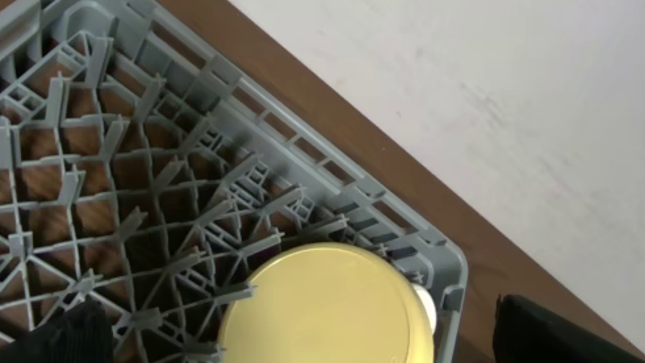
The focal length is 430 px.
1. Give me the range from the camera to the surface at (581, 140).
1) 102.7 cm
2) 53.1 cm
2
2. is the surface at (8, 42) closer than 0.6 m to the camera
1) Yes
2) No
1
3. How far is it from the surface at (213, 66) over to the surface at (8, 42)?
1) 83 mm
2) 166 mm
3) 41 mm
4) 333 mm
2
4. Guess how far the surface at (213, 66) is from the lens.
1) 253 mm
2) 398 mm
2
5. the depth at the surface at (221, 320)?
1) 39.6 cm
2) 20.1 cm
1
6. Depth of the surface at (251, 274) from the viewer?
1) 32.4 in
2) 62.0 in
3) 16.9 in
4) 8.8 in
3
